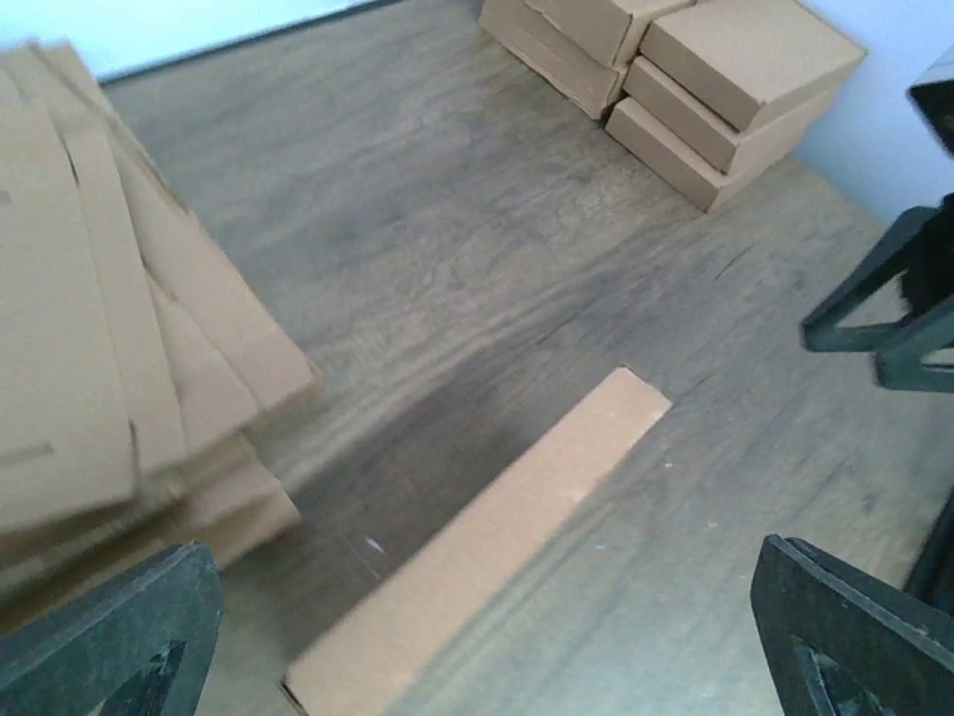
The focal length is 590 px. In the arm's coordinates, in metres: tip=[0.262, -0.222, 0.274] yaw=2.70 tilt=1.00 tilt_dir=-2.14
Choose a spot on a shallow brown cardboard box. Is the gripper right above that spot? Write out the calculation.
Shallow brown cardboard box: at (373, 655)
Where the gripper would land: (415, 653)
Offset right in the image ≈ -0.015 m
Offset up in the image ≈ -0.001 m
Image right, in the arm's axes = (cos(yaw), sin(yaw)) = (cos(2.70), sin(2.70)) = (-0.904, 0.427)
Image up, in the arm's axes = (-sin(yaw), cos(yaw)) = (-0.427, -0.904)
Move = offset right · image right + offset up · image up = -0.015 · (-0.904, 0.427) + (-0.001) · (-0.427, -0.904) = (0.014, -0.006) m
Target = tip + move = (0.262, -0.222) + (0.014, -0.006) = (0.276, -0.228) m
Distance to move = √(0.014² + (-0.006)²) = 0.015 m
Lined up (within 0.02 m)? 0.015 < 0.02, so yes
